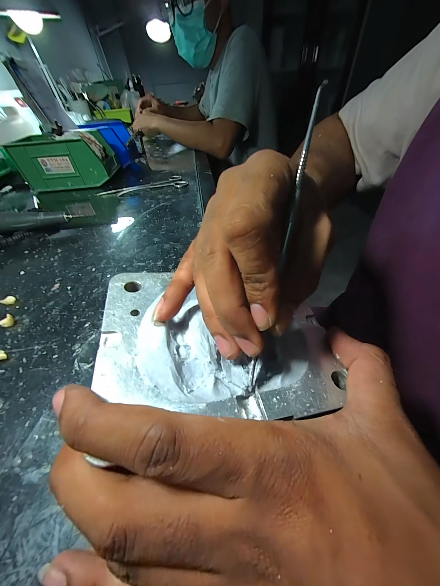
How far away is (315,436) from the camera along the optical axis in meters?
0.083

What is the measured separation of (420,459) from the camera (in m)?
0.080

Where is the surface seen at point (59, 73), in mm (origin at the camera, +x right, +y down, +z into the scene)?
(-761, -1039, 1008)

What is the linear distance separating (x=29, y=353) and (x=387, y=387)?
247mm

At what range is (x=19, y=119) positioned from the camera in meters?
0.599

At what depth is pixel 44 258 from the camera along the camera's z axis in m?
0.271

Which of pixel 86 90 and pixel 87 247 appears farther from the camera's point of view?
pixel 86 90

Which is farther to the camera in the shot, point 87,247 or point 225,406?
point 87,247

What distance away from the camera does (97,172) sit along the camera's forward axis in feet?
1.434

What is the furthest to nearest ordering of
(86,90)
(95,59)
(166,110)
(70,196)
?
(95,59), (86,90), (166,110), (70,196)

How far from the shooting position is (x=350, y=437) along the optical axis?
0.280ft

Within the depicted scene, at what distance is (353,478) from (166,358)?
0.084 meters

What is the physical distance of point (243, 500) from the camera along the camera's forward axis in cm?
6.9

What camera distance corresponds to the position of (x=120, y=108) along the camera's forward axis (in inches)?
47.54

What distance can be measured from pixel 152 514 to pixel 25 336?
19.2cm

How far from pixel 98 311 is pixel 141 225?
6.45 inches

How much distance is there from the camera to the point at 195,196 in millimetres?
386

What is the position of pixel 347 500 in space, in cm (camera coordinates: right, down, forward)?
(4.0, 6.6, 6.7)

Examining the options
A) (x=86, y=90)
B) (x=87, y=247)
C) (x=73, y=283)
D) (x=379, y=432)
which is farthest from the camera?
(x=86, y=90)

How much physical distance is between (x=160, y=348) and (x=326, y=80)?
108.80 inches

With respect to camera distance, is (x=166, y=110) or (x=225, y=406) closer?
(x=225, y=406)

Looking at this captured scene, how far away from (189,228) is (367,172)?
0.231 metres

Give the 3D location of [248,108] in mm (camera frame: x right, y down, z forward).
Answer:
(84, -550, 635)
